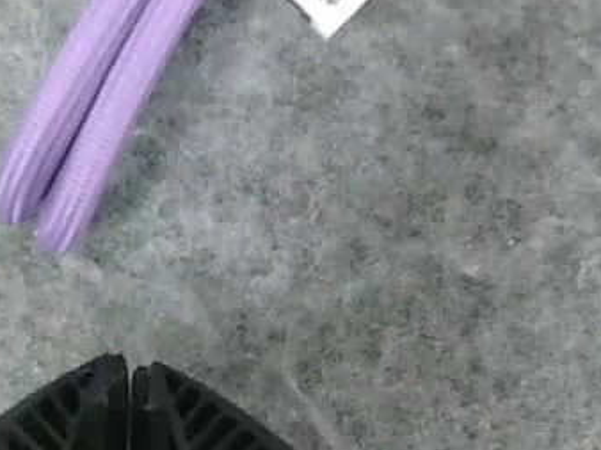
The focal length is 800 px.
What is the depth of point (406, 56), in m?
0.149
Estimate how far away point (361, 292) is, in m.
0.143
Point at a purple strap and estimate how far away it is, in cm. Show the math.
Pixel: (79, 121)
Edges: (65, 46), (150, 94)
Size in the image = sqrt((150 - 65)^2 + (94 - 46)^2) = 98 px
Real size ≈ 1.7 cm
Depth = focal length * real size / size in the image = 800 * 1.7 / 98 = 13.9 cm
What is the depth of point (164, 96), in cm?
14.5
